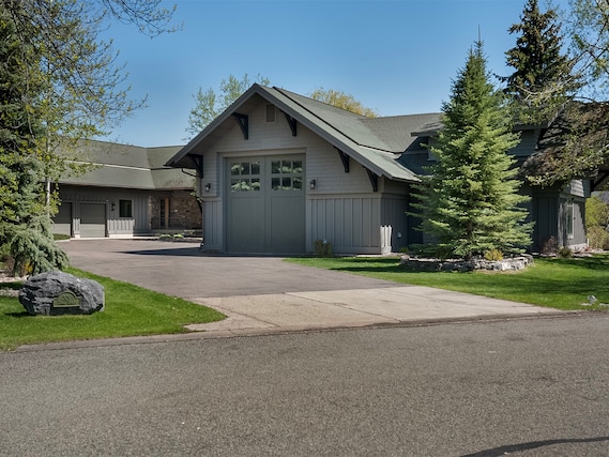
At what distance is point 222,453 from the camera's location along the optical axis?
405cm

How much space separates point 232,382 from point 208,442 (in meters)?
1.52

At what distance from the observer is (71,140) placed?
1285 cm

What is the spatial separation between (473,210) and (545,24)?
20.9m

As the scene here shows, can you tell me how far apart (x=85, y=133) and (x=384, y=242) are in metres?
12.9

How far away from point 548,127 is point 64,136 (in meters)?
18.2

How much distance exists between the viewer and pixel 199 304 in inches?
415

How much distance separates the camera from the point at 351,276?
1555 centimetres

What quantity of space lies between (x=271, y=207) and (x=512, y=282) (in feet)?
38.8

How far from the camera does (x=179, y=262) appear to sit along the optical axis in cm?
1953

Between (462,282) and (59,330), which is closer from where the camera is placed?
(59,330)

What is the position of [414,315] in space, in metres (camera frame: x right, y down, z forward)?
(1.75, 1.37, 9.66)

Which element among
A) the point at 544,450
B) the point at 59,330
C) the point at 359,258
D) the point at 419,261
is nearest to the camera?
the point at 544,450

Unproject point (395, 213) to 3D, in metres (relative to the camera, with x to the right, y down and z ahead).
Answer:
(3.45, -0.57, 23.08)

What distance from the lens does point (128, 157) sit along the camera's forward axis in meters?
41.0

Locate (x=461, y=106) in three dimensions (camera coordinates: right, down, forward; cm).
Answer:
(463, -359, 1792)

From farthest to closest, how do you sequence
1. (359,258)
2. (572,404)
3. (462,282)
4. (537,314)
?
(359,258) → (462,282) → (537,314) → (572,404)

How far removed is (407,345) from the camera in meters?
7.48

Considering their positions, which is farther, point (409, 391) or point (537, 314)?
point (537, 314)

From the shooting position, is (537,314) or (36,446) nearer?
(36,446)

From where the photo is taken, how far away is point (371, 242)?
73.2 ft

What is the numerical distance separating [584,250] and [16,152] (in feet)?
77.8

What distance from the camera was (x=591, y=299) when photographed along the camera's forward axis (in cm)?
1122
